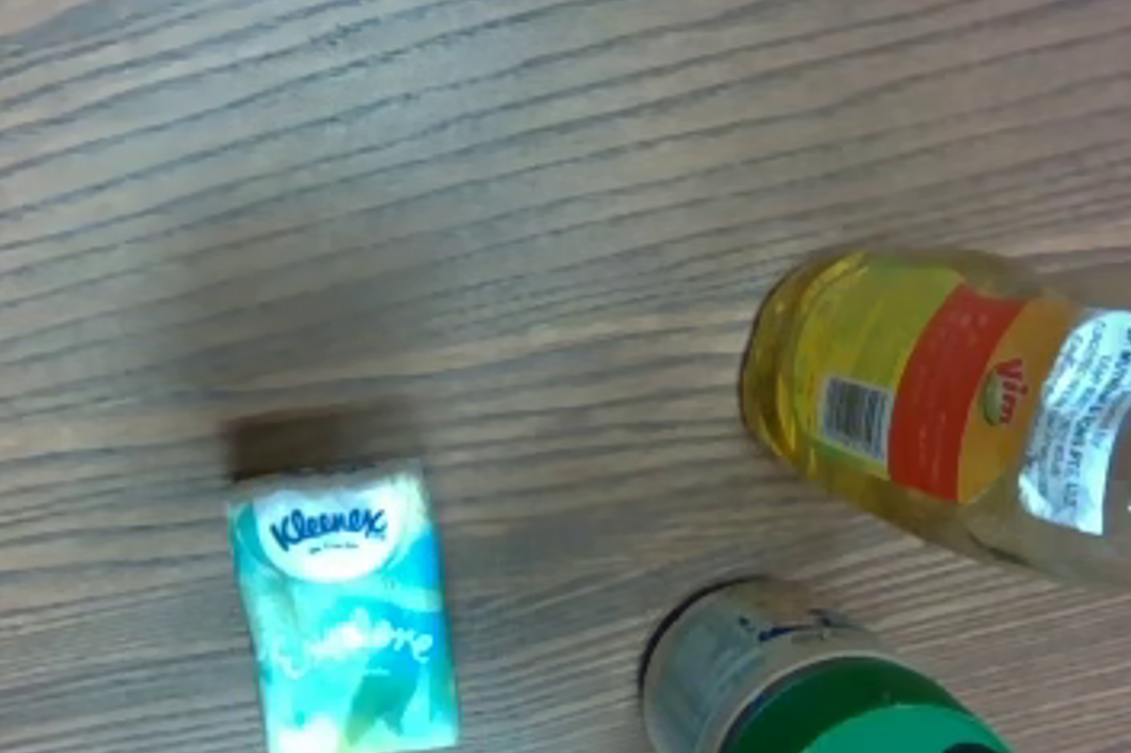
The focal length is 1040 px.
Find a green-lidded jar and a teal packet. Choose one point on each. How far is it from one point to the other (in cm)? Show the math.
Green-lidded jar: at (799, 725), depth ≈ 22.9 cm
Teal packet: at (338, 539), depth ≈ 26.3 cm
Offset across the image ≈ 11.1 cm
Depth offset = 26.3 - 22.9 = 3.4 cm
Distance = √(offset across the image² + depth offset²) = √(11.1² + 3.4²) = 11.6 cm
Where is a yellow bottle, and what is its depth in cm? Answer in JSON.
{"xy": [1084, 418], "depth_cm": 16.9}
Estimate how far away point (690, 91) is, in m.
0.278
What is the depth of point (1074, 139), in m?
0.292
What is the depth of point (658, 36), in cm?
27.5
